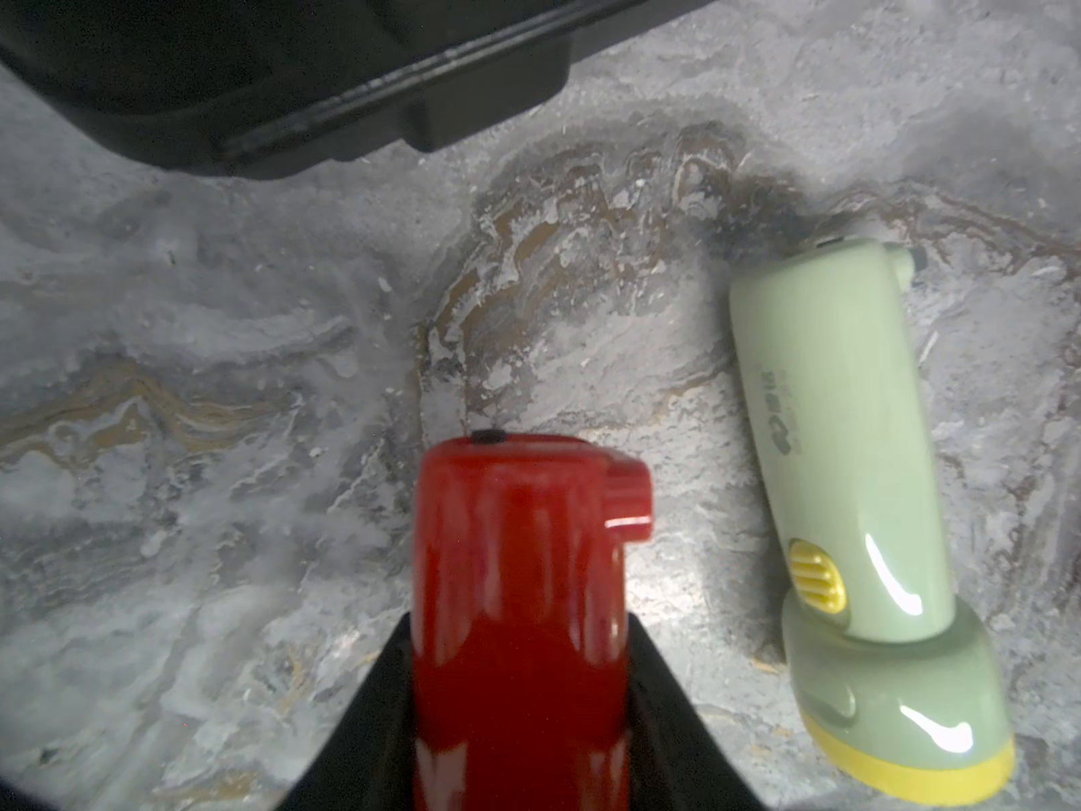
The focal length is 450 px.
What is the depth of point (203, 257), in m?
0.113
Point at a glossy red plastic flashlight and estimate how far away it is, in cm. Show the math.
Location: (530, 508)
Edge pixels: (411, 618), (626, 629)
Span in the image = sqrt((626 - 411)^2 + (629 - 618)^2) = 215 px
Real span ≈ 3.4 cm
Depth = focal length * real span / span in the image = 450 * 3.4 / 215 = 7.1 cm
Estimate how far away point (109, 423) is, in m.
0.114
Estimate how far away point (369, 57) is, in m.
0.069
